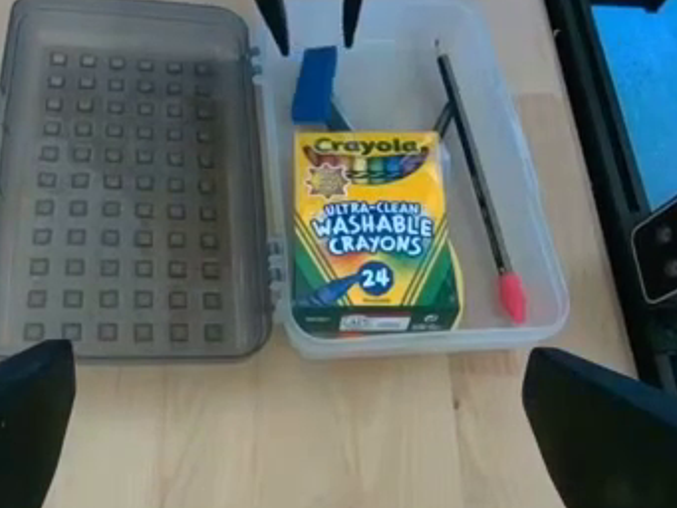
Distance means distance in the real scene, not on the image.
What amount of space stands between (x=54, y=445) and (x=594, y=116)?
1.280 feet

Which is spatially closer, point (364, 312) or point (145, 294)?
point (364, 312)

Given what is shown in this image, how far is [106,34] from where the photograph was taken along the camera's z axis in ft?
1.216

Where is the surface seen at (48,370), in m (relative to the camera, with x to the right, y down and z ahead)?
(-0.043, 0.017, 0.090)

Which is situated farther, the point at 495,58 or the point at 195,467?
the point at 495,58

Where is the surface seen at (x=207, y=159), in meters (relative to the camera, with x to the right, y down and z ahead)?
(-0.075, -0.053, 0.358)

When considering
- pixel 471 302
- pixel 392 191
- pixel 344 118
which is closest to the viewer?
pixel 392 191

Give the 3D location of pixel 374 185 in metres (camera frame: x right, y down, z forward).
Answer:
(0.015, -0.032, 0.311)

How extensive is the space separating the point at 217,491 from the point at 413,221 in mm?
151

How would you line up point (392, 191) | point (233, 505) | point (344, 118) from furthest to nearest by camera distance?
point (344, 118) > point (392, 191) > point (233, 505)

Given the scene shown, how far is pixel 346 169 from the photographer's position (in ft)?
1.032

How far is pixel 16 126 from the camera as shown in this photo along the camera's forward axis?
33.1 centimetres

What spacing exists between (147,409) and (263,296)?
0.077m

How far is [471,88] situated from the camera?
41.0 centimetres

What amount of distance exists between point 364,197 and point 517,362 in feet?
0.375

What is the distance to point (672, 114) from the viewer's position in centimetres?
156.3

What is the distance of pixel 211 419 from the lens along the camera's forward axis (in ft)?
0.970

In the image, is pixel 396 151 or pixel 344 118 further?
pixel 344 118

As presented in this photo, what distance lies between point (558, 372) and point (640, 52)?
5.742 ft

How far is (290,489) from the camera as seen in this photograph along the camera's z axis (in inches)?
11.33

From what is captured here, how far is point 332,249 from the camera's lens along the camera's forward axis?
29.2 cm

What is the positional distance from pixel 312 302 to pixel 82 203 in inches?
5.40

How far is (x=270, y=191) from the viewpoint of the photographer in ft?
1.076
